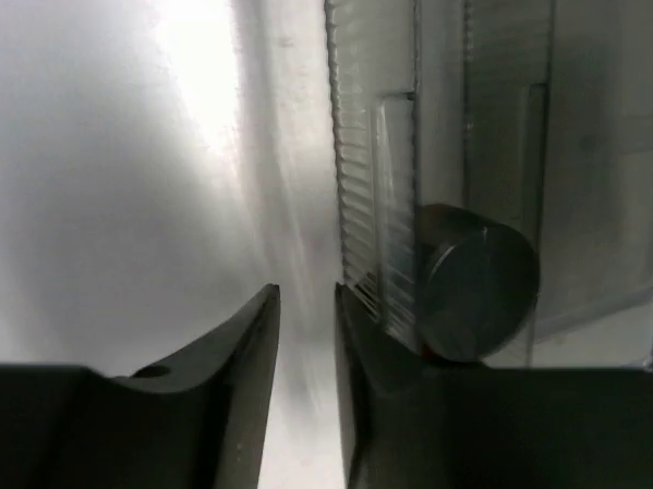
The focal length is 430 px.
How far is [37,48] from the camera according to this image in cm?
14.8

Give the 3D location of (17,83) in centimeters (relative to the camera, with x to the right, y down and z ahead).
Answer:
(-10.9, -5.7, 14.9)

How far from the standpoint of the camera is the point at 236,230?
0.623 ft

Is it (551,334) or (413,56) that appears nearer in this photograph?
(413,56)

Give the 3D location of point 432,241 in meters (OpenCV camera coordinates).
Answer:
(0.032, -0.001, 0.131)

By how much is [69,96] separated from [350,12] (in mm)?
116

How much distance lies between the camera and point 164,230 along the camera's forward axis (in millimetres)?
179

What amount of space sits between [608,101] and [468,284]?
177mm

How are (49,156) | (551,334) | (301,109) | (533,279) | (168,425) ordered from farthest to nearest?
(551,334) > (301,109) > (49,156) > (533,279) > (168,425)

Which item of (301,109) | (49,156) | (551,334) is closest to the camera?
(49,156)

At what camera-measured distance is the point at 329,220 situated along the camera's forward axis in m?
0.20

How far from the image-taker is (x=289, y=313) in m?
0.21

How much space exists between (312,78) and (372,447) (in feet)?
0.52

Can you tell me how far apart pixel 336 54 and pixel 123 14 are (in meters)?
0.08

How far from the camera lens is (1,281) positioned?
0.16 meters

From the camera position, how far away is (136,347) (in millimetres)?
189

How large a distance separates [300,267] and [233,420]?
131 millimetres

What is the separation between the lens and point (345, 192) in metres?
0.20

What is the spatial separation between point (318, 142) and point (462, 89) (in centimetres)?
7.6

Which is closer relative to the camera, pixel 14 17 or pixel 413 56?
pixel 14 17

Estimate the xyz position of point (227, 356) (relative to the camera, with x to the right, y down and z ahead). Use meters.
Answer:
(-0.020, 0.022, 0.084)

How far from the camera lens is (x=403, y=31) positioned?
18.8 cm

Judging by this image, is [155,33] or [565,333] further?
[565,333]
